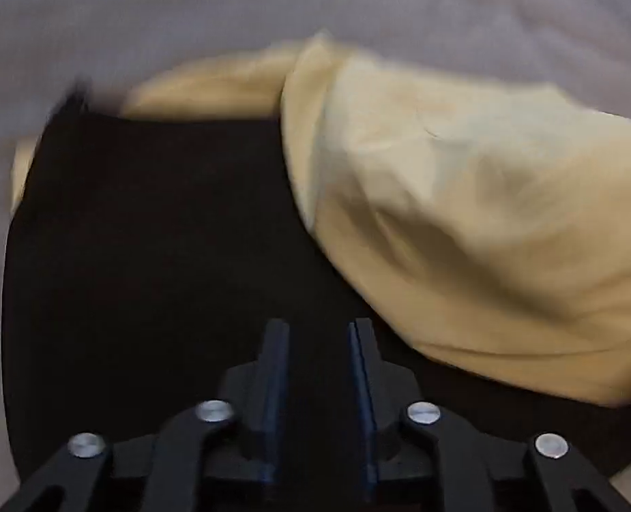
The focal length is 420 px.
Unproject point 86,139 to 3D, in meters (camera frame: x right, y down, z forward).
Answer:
(-0.132, -0.065, 0.208)

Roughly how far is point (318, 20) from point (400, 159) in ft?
0.541

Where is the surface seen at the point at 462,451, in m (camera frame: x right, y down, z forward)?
(0.026, 0.036, 0.067)

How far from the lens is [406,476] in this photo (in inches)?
2.67

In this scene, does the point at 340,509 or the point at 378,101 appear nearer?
the point at 340,509

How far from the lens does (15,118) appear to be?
0.214 m

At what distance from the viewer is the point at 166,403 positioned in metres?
0.190

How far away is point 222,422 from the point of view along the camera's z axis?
0.074 meters

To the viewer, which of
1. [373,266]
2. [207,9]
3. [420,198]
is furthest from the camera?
[207,9]

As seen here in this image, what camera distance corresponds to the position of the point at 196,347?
0.201 meters

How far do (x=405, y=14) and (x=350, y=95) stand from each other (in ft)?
0.508

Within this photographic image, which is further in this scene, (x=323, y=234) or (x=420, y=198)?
(x=323, y=234)

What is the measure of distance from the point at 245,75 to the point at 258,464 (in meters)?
0.247

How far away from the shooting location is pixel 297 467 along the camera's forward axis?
197 millimetres

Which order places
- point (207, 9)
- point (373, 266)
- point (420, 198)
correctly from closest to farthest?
point (420, 198) → point (373, 266) → point (207, 9)

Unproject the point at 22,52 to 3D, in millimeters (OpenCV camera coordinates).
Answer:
(-214, -144, 222)

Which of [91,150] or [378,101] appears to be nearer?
[91,150]

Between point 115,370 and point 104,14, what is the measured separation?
0.822 feet

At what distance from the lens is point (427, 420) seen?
0.076 meters

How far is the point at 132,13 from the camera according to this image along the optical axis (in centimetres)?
25.2

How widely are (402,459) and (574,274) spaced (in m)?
0.149

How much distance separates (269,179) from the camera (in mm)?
235

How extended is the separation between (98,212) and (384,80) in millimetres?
194
